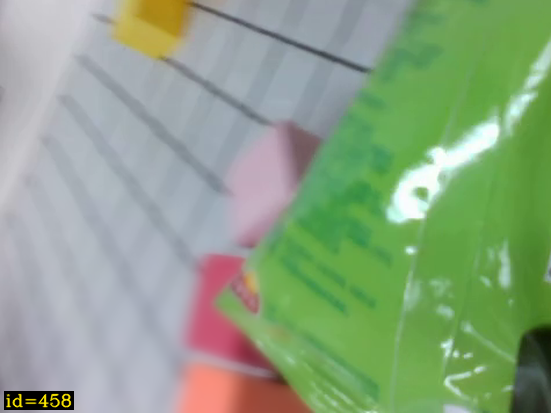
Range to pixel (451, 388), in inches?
Pixel (451, 388) sits about 4.7 inches away.
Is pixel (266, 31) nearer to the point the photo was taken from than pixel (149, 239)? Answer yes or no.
yes
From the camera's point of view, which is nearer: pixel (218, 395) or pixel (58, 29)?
Pixel (218, 395) is in front.
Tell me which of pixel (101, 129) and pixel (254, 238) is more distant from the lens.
pixel (101, 129)
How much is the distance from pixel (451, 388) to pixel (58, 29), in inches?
Straight line: 27.6 inches.
